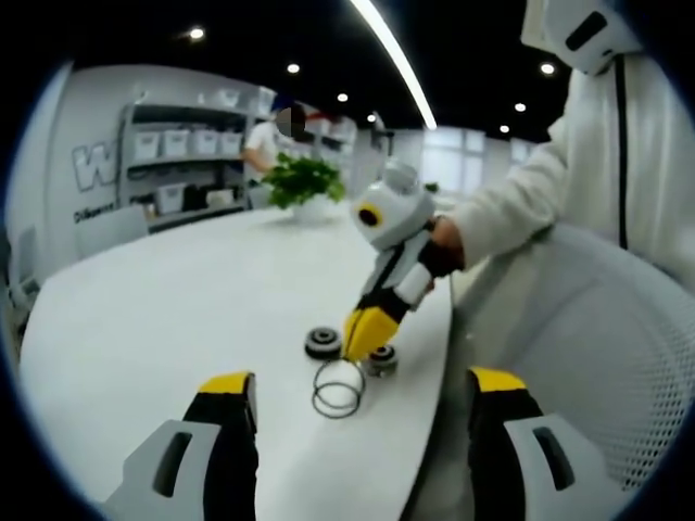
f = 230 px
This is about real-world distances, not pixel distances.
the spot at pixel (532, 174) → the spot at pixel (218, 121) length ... 2.916 m
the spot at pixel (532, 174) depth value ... 0.235 m
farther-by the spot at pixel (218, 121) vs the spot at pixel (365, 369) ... 1.688 m
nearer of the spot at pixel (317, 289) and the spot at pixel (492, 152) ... the spot at pixel (317, 289)
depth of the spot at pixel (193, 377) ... 0.181 m
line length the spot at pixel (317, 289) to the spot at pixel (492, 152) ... 5.083 m
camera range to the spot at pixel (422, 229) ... 0.216 m
